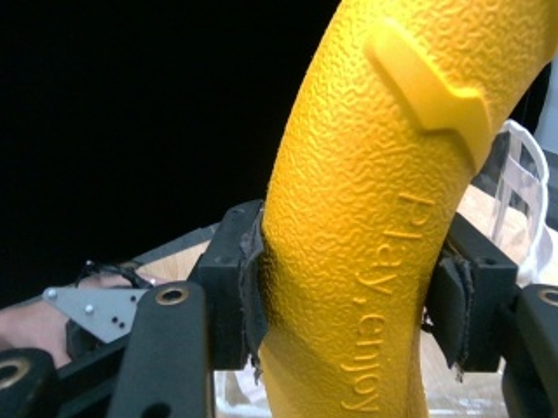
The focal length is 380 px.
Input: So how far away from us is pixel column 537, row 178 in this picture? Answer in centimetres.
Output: The depth is 31.1 cm.
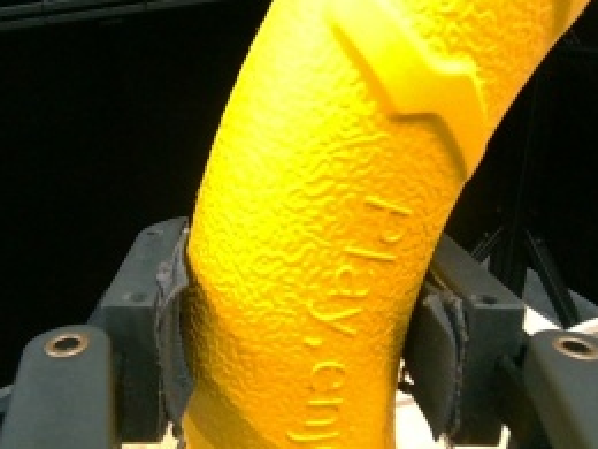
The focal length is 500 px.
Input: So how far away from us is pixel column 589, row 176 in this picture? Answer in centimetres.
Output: The depth is 128.3 cm.
